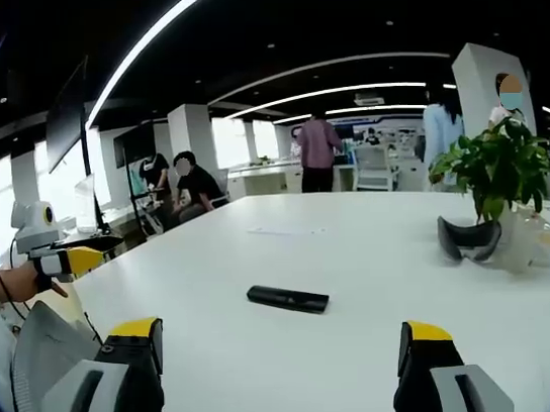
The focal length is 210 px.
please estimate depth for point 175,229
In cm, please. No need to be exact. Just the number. 91
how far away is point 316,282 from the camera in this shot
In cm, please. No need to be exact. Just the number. 39
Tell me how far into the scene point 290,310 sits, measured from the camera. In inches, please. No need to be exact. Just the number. 13
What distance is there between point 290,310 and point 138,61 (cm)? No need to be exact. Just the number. 278
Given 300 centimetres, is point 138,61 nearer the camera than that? yep
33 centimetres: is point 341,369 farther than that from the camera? nope
